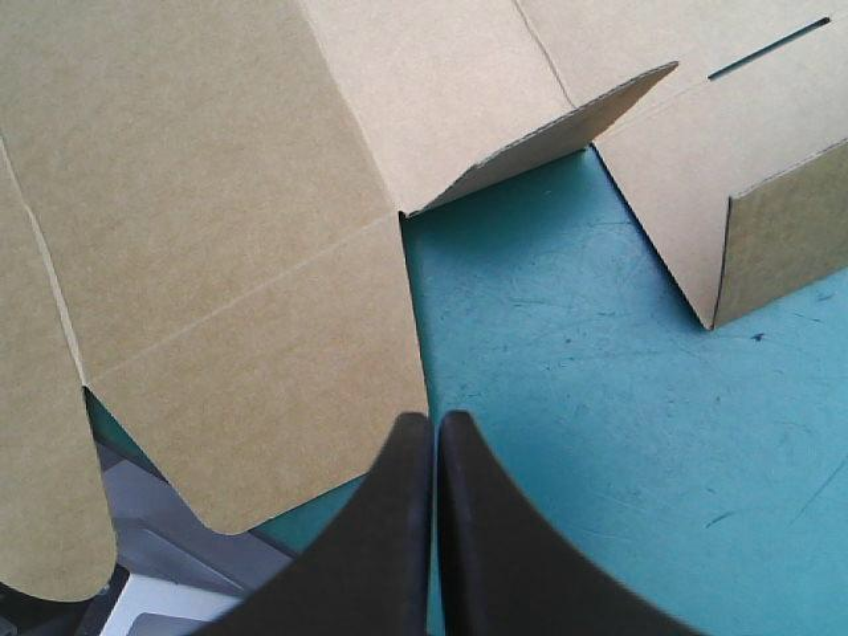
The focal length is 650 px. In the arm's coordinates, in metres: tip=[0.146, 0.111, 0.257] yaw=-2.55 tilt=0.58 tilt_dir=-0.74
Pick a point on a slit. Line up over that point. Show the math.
Slit: pixel (816, 25)
Where the gripper would land: (484, 435)
Error right in the picture ≈ 0.156 m
Error up in the picture ≈ 0.193 m
Picture right, in the arm's axes = (cos(yaw), sin(yaw)) = (cos(-2.55), sin(-2.55)) = (-0.830, -0.558)
Picture up, in the arm's axes = (-sin(yaw), cos(yaw)) = (0.558, -0.830)
Move = error right · picture right + error up · picture up = 0.156 · (-0.830, -0.558) + 0.193 · (0.558, -0.830) = (-0.022, -0.247) m
New position = tip + move = (0.146, 0.111) + (-0.022, -0.247) = (0.124, -0.136) m
Length of the move = √((-0.022)² + (-0.247)²) = 0.248 m
Lined up before moving (within 0.02 m)? 0.248 ≥ 0.02, so no
